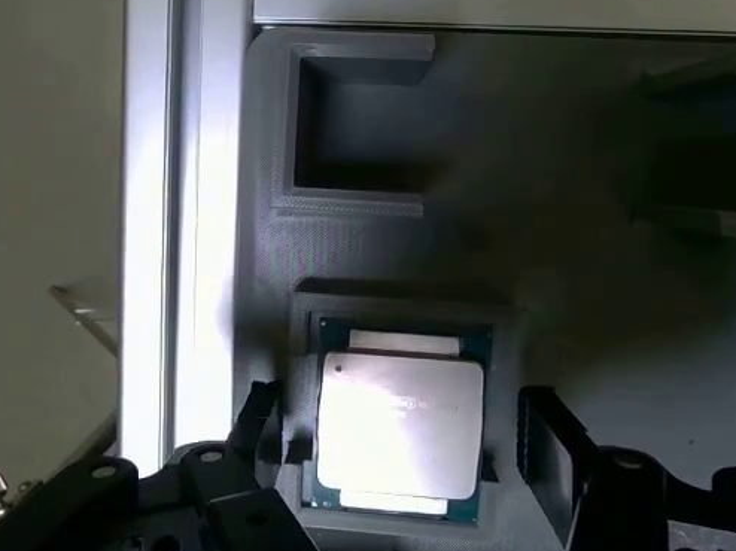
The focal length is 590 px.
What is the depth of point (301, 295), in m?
0.153
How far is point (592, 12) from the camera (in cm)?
15.5
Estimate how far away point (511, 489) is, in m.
0.162
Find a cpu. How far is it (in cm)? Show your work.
Position in the image: (400, 419)
Edges: (389, 513), (406, 332)
Span in the image = sqrt((406 - 389)^2 + (513 - 332)^2) = 182 px
Actual span: about 4.9 cm
Depth = focal length * actual span / span in the image = 590 * 4.9 / 182 = 15.9 cm
